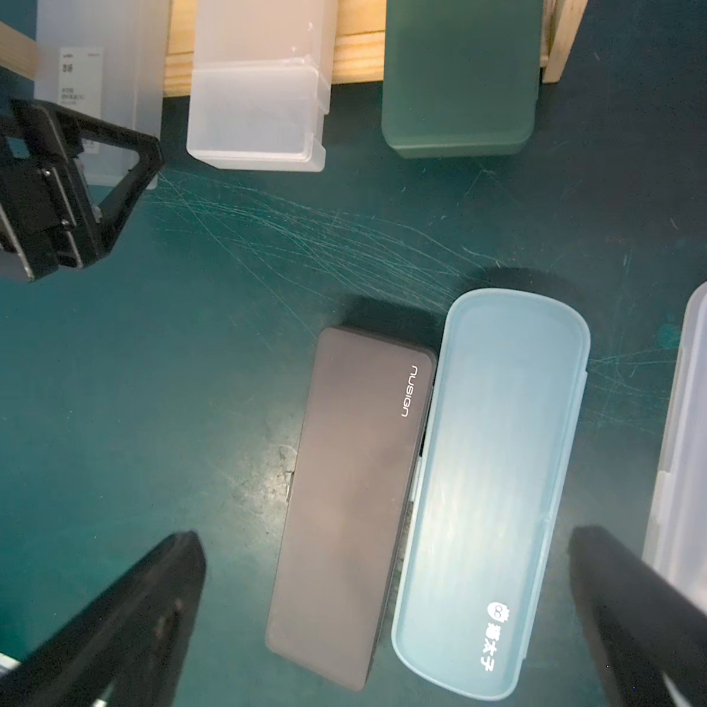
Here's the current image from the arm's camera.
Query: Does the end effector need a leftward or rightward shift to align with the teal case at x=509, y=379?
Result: Right.
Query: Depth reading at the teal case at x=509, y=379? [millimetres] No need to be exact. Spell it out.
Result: Two hundred eleven millimetres.
